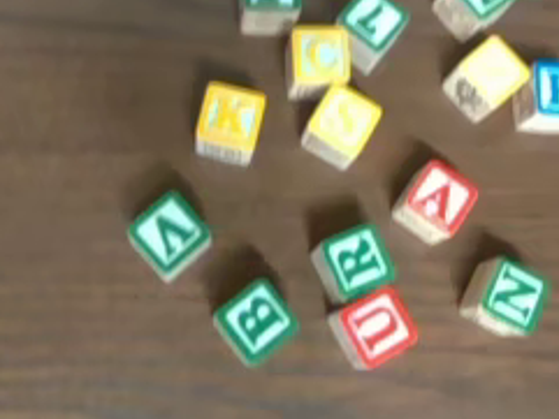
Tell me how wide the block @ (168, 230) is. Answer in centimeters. Roughly 3.2cm
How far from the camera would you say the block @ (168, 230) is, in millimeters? Roughly 361mm
